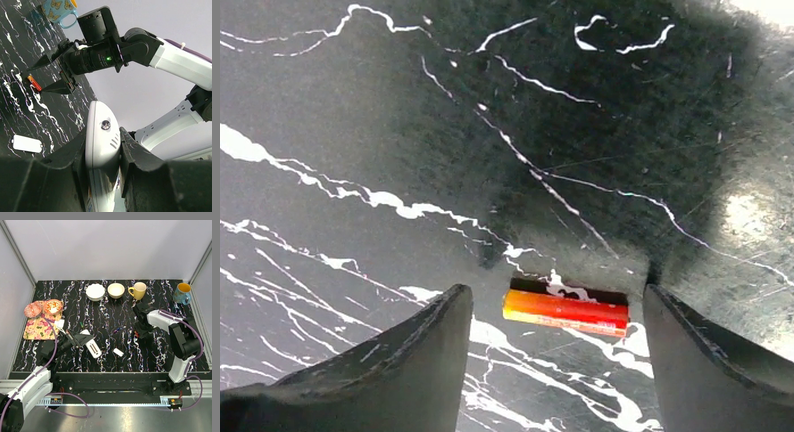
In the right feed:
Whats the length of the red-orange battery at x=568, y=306 4.3 cm
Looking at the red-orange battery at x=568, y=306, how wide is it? 1.0 cm
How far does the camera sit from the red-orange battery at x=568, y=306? 15.4 cm
